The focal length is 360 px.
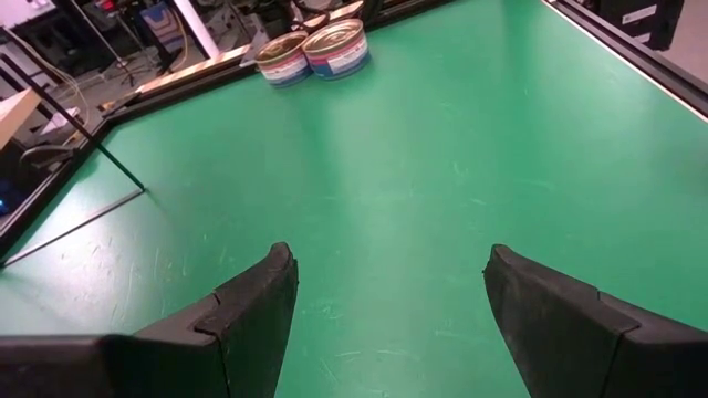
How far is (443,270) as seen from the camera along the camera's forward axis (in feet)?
0.763

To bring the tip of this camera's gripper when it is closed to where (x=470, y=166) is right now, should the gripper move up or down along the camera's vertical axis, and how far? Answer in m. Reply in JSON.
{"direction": "up", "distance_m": 0.048}

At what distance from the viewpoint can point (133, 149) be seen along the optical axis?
1.832ft

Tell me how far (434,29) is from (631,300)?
0.420 meters

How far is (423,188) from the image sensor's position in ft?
0.948

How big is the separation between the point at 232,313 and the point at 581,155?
0.896 feet

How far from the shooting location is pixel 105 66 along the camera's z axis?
13.209ft

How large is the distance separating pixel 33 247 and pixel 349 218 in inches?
16.81

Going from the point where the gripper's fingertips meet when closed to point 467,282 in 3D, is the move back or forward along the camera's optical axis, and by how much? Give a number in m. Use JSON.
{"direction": "forward", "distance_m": 0.111}

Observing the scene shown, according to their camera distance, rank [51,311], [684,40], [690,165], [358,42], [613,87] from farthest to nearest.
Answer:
[684,40]
[358,42]
[51,311]
[613,87]
[690,165]

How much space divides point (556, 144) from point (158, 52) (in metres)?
4.696

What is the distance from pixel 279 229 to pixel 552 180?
218 mm

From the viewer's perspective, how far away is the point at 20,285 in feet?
1.287

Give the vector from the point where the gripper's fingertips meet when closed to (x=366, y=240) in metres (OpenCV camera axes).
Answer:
(-0.003, 0.010, 0.162)

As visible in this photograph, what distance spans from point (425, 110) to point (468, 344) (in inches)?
9.45

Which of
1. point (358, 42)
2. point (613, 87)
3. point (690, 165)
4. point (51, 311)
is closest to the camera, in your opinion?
point (690, 165)

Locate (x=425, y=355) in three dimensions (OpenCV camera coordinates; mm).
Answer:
(38, 86, 199)

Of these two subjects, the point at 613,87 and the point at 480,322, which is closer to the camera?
the point at 480,322

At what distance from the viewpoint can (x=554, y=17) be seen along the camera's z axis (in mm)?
404

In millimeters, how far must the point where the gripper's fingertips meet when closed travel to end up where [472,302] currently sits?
123

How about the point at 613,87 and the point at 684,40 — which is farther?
the point at 684,40

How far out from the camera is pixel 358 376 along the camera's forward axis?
0.203 m

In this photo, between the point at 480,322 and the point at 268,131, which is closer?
the point at 480,322

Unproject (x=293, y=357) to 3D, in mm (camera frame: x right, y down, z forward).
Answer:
(-40, 98, 225)

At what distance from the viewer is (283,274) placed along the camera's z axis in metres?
0.088

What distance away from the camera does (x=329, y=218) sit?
0.302 meters

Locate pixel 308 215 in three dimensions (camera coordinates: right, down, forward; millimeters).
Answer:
(-43, 11, 314)
